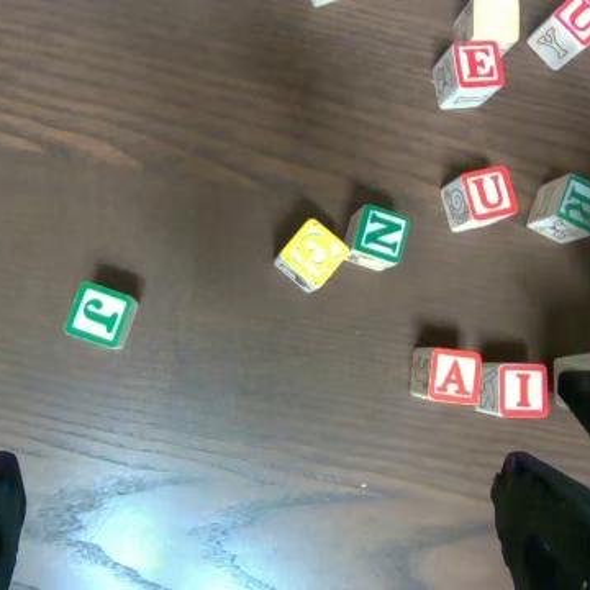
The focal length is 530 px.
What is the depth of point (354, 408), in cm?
32.9
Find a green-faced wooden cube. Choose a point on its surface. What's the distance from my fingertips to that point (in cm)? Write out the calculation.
Where the fingertips would meet: at (248, 483), depth: about 9.5 cm
Green-faced wooden cube: at (104, 312), depth: about 29.1 cm
Forward = object depth - fingertip depth = 29.1 - 9.5 = 19.6 cm
Right of the fingertips: about -8.1 cm
Down from the fingertips: about -2.4 cm
Total distance = sqrt(forward^2 + right^2 + down^2) = sqrt(19.6^2 + (-8.1)^2 + (-2.4)^2) = 21.3 cm
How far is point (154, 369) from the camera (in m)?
0.321
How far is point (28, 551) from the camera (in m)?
0.304
